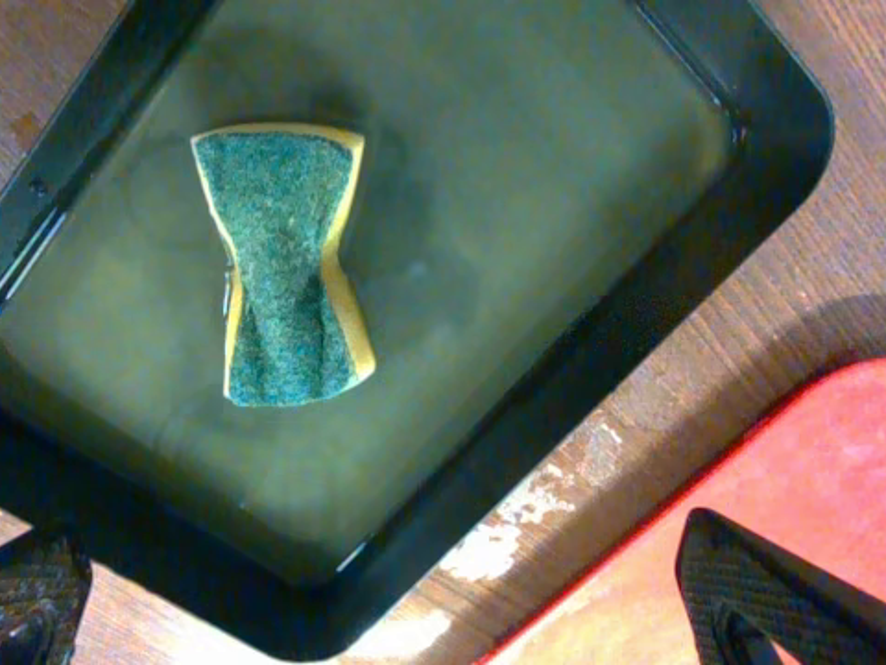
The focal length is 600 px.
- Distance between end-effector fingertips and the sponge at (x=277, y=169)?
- From the fingertips, the distance to the sponge at (x=277, y=169) comes to 12.3 cm.
